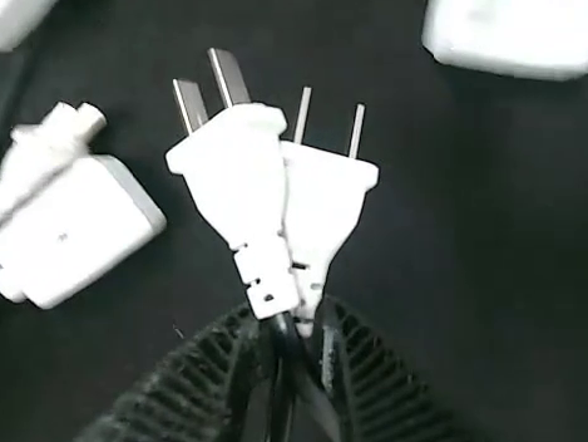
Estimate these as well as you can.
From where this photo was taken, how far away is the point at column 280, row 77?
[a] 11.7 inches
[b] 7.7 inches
b
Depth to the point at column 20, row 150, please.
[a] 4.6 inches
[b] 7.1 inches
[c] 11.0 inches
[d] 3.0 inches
b
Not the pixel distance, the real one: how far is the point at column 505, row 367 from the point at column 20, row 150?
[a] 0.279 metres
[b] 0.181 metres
b
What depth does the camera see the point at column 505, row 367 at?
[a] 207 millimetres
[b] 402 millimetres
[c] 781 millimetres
a
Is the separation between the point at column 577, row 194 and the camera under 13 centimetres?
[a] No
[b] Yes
a
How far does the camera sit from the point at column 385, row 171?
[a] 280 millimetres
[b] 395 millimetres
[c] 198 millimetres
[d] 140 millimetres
c
